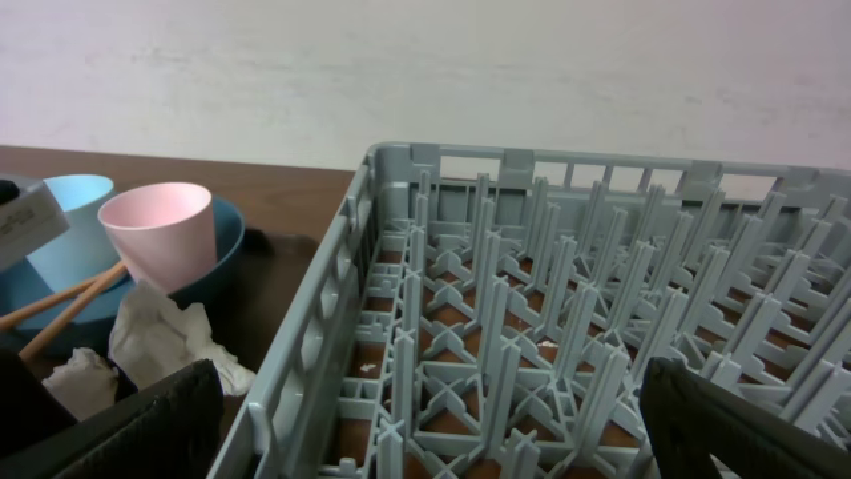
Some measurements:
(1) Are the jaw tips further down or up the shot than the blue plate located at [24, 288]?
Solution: Down
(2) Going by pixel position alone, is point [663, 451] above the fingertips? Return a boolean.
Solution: False
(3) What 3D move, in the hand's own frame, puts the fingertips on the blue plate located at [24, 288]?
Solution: 0.328 metres to the left, 0.113 metres down, 0.229 metres forward
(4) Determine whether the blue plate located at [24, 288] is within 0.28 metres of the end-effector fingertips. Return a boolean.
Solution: False
